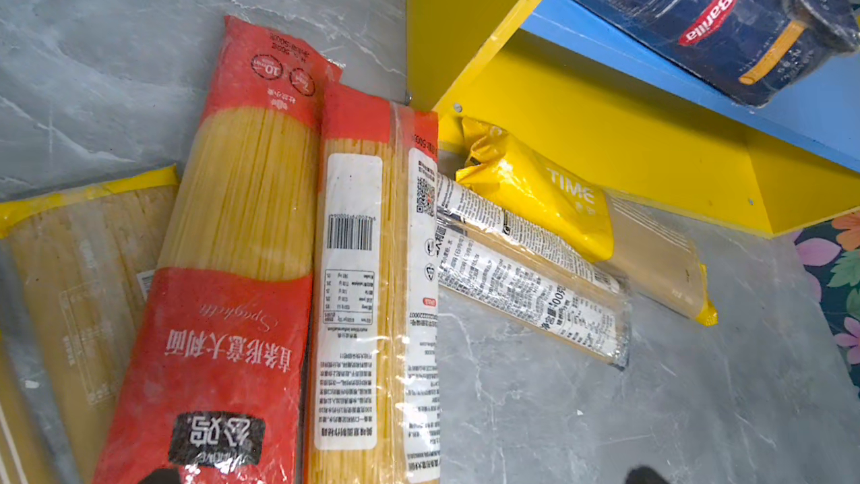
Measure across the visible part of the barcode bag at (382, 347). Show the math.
True span ~ 7.4 cm
Edge pixels: (312, 346), (434, 348)
Apparent span = sqrt((434 - 312)**2 + (348 - 346)**2) = 122 px
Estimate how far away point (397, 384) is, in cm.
26.6
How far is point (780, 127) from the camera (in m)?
0.359
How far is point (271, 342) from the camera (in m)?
0.232
